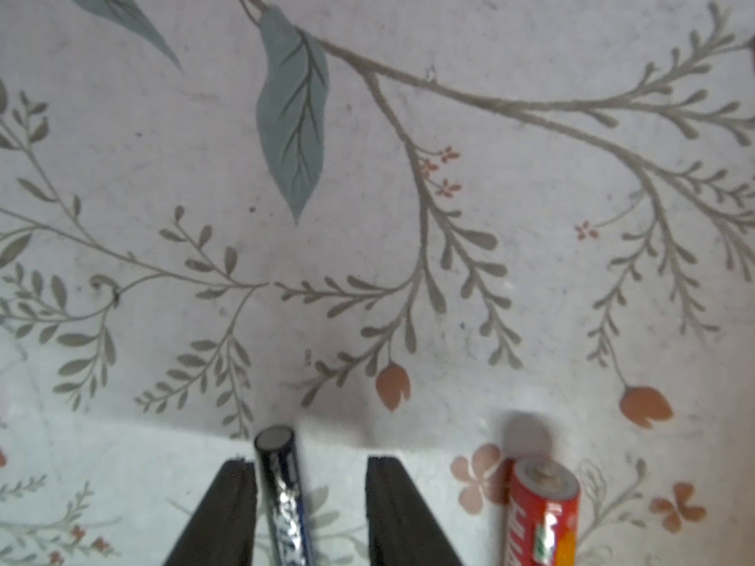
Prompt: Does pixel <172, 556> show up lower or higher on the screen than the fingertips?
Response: Lower.

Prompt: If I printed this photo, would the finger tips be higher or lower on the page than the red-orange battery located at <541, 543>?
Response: Higher.

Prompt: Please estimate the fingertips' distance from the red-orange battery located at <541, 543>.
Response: Approx. 4.9 cm.

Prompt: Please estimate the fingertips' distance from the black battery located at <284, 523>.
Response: Approx. 2.1 cm.

